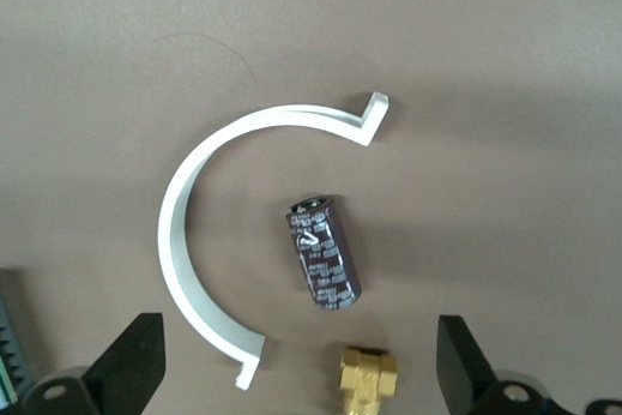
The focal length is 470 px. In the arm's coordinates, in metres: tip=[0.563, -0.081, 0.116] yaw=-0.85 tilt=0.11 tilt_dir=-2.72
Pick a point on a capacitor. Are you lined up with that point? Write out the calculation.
Capacitor: pixel (322, 252)
Spot straight below the gripper: (317, 241)
Error right in the picture: about 0.003 m
Error up in the picture: about -0.007 m
Picture right, in the arm's axes = (cos(yaw), sin(yaw)) = (cos(-0.85), sin(-0.85)) = (0.660, -0.751)
Picture up, in the arm's axes = (-sin(yaw), cos(yaw)) = (0.751, 0.660)
Move = error right * picture right + error up * picture up = 0.003 * (0.660, -0.751) + (-0.007) * (0.751, 0.660) = (-0.003, -0.007) m
Target = tip + move = (0.563, -0.081) + (-0.003, -0.007) = (0.560, -0.088) m
Distance to move = sqrt((-0.003)^2 + (-0.007)^2) = 0.008 m
Lined up (within 0.02 m)? 0.008 < 0.02, so yes
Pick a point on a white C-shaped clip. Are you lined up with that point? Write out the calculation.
White C-shaped clip: pixel (174, 245)
Spot straight below the gripper: (317, 241)
Error right in the picture: about -0.085 m
Error up in the picture: about -0.006 m
Picture right, in the arm's axes = (cos(yaw), sin(yaw)) = (cos(-0.85), sin(-0.85)) = (0.660, -0.751)
Picture up, in the arm's axes = (-sin(yaw), cos(yaw)) = (0.751, 0.660)
Move = error right * picture right + error up * picture up = -0.085 * (0.660, -0.751) + (-0.006) * (0.751, 0.660) = (-0.061, 0.060) m
Target = tip + move = (0.563, -0.081) + (-0.061, 0.060) = (0.502, -0.021) m
Distance to move = sqrt((-0.061)^2 + 0.060^2) = 0.086 m
Lined up (within 0.02 m)? 0.086 >= 0.02, so no
